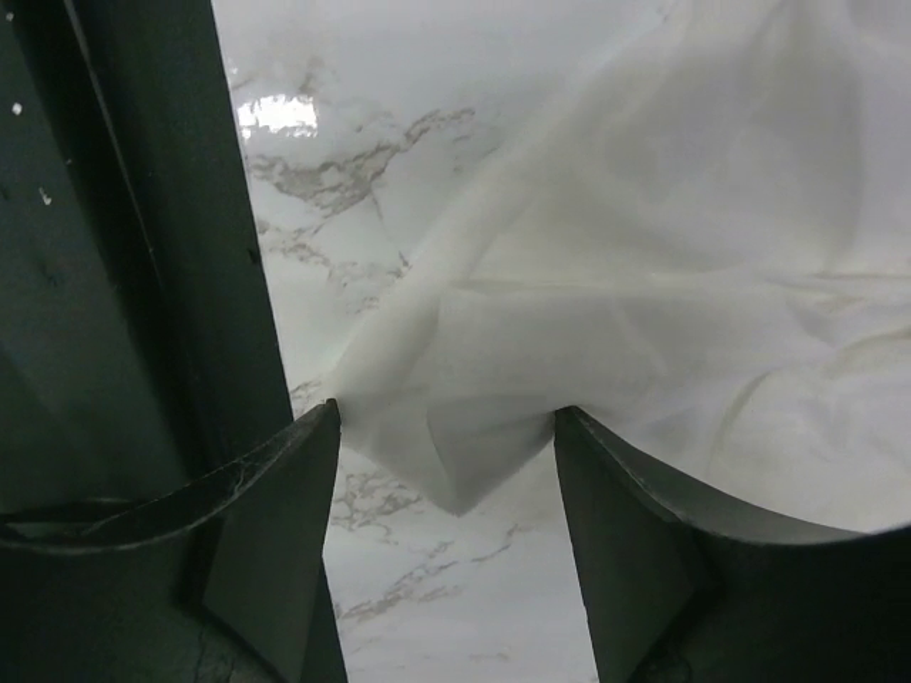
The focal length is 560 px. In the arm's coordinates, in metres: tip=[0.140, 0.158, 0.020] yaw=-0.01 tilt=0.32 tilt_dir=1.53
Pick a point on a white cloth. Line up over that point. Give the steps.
White cloth: pixel (678, 263)
Going straight down, the gripper lands at: (445, 398)
Gap right in the image ~ 0.059 m
Gap up in the image ~ 0.040 m
Image right, in the arm's axes = (cos(yaw), sin(yaw)) = (cos(-0.01), sin(-0.01)) = (1.000, -0.010)
Image up, in the arm's axes = (-sin(yaw), cos(yaw)) = (0.010, 1.000)
Move = gap right * image right + gap up * image up = 0.059 * (1.000, -0.010) + 0.040 * (0.010, 1.000) = (0.059, 0.039) m
New position = tip + move = (0.140, 0.158) + (0.059, 0.039) = (0.199, 0.197) m
Distance to move = sqrt(0.059**2 + 0.039**2) = 0.071 m
Lined up before moving (within 0.02 m)? 0.071 >= 0.02, so no
